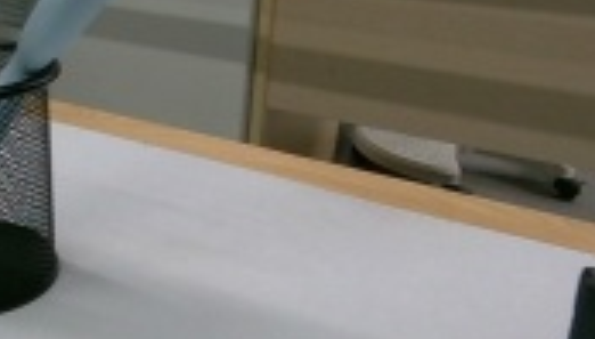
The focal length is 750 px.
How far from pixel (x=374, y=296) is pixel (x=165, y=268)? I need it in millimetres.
around 97 millimetres
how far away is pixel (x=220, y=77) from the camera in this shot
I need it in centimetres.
around 161.3 centimetres
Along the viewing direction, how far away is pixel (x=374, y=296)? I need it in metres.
around 0.349 metres
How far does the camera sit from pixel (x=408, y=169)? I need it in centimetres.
around 204.4 centimetres
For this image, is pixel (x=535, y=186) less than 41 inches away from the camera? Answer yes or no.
no
